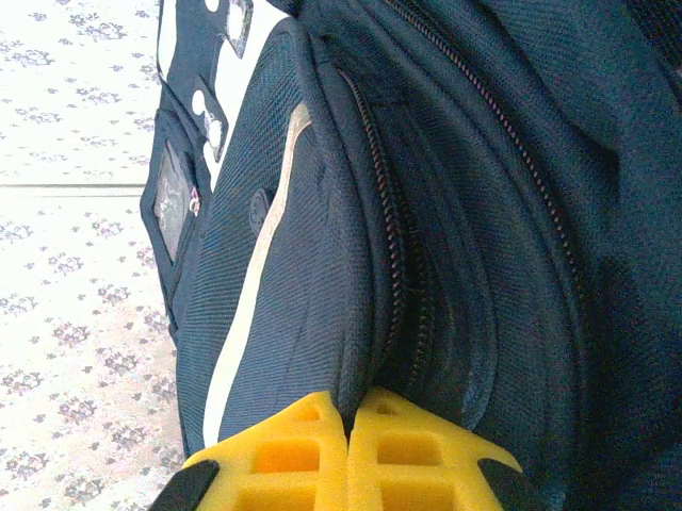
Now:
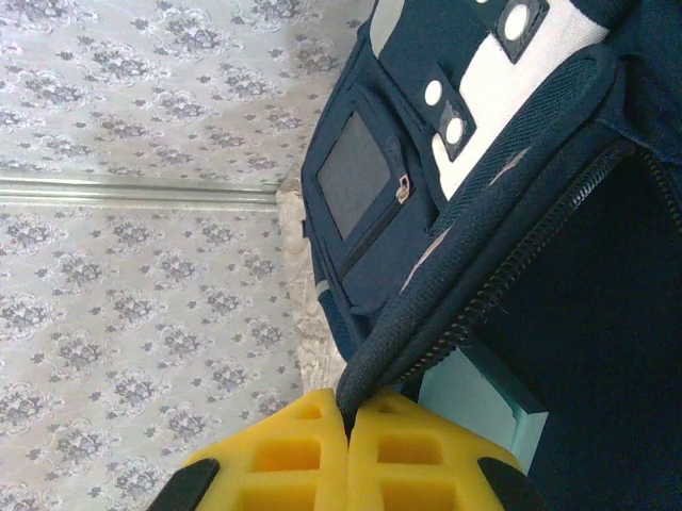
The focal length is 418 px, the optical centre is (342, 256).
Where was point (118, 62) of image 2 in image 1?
out of view
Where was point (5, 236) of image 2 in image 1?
out of view
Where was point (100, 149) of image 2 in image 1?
out of view
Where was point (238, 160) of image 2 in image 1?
[117, 158]
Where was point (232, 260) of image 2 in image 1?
[123, 252]
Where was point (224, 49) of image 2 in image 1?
[62, 65]
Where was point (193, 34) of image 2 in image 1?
[23, 53]
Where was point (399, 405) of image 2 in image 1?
on the gripper
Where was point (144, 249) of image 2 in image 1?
[28, 246]
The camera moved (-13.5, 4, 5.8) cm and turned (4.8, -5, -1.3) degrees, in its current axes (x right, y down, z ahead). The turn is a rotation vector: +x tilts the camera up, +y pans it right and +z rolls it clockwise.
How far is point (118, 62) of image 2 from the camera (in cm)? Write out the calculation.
In image 1: out of view, so can't triangulate
Depth by eye ≈ 41.9 cm
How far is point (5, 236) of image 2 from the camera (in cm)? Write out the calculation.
In image 1: out of view, so can't triangulate
Depth by eye ≈ 56.1 cm
